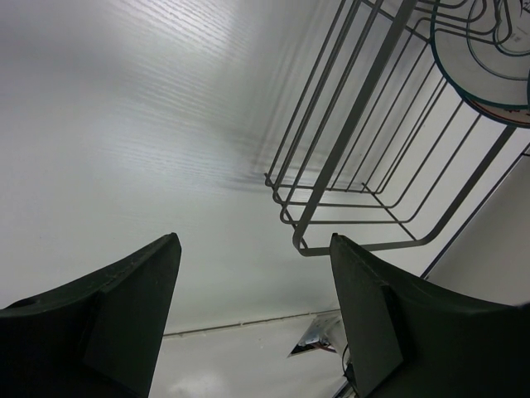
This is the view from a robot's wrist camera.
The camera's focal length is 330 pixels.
In the approach direction, what's the distance between the fingertips and the rack at pixel (348, 133)? Use inches. Format: JSON
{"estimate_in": 4.1}

How far away from the fingertips is the teal-rimmed plate at pixel (489, 58)? Use inches. Format: JSON
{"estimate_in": 12.9}

What's the lateral misalignment of the rack at pixel (348, 133) relative to the jaws? Use inches. Format: JSON Count right as positive.
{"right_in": 2.6}

